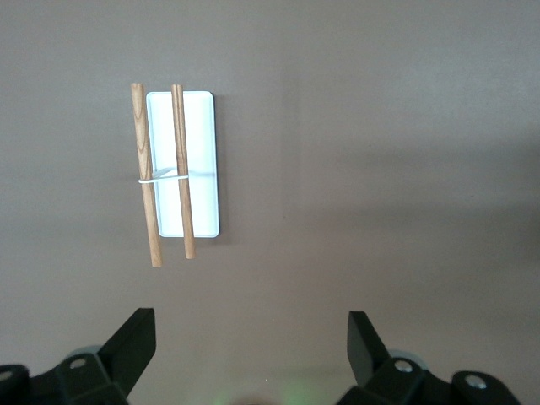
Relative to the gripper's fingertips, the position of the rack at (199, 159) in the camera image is higher.
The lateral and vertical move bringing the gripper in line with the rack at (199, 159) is 110 mm left and 105 mm up.
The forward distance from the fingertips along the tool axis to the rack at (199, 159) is 380 mm.
